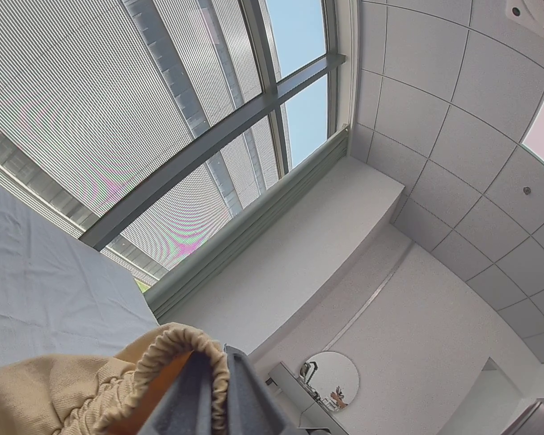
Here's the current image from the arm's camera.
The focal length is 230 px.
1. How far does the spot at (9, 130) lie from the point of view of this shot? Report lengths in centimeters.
It's about 54.2 centimeters away.
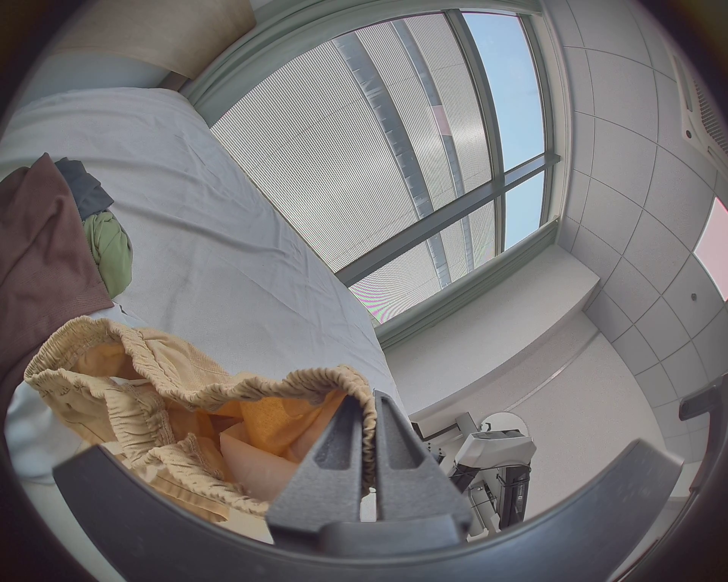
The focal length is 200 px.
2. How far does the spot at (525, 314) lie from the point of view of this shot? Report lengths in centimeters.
It's about 175.3 centimeters away.
